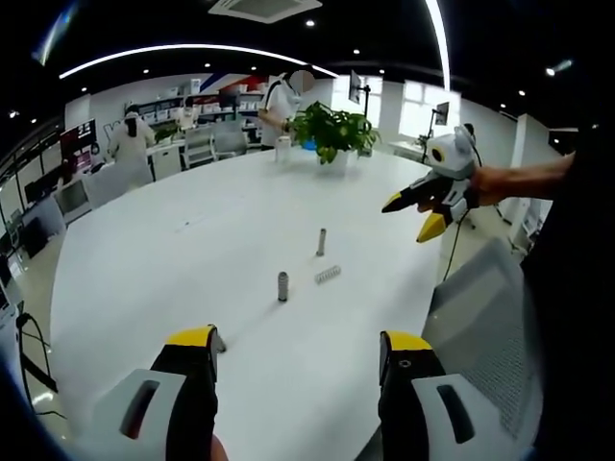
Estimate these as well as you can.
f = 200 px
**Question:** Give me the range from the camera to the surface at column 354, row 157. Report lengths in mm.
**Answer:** The camera is 1350 mm from the surface at column 354, row 157.

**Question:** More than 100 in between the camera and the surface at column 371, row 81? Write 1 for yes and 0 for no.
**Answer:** 1

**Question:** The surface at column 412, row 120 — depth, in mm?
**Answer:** Its depth is about 4215 mm.

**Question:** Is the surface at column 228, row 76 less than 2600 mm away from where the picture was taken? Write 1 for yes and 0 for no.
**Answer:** 0

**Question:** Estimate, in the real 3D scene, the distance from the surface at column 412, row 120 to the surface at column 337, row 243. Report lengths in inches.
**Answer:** Around 226.0 in.

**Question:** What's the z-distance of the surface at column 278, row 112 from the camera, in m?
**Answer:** It's roughly 1.378 m from the lens.

